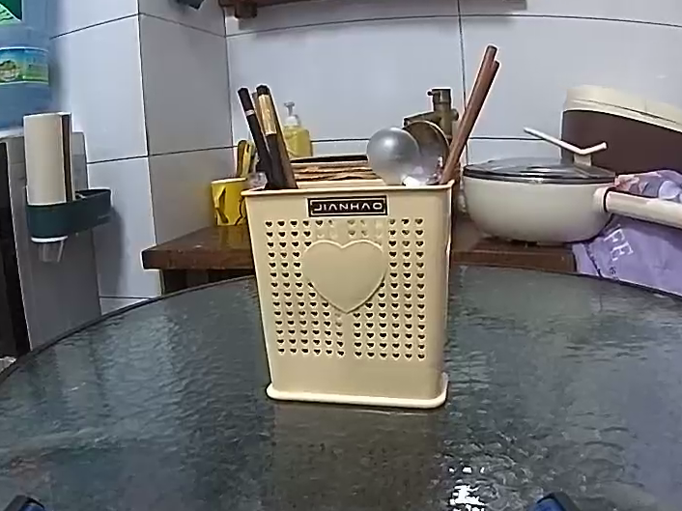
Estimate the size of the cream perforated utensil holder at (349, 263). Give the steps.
Physical size ≈ 16.0 cm
Opposite edges: (345, 403), (347, 183)
Apparent size = √((347 - 345)² + (403 - 183)²) = 220 px
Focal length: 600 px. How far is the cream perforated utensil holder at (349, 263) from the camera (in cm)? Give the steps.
Distance = focal length × physical size / apparent size = 600 × 16.0 / 220 = 43.6 cm
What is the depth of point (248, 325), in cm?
64.8
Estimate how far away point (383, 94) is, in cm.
134.6
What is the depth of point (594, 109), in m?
0.996
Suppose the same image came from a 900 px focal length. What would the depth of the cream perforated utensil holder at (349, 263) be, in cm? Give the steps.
Distance = focal length × physical size / apparent size = 900 × 16.0 / 220 = 65.5 cm
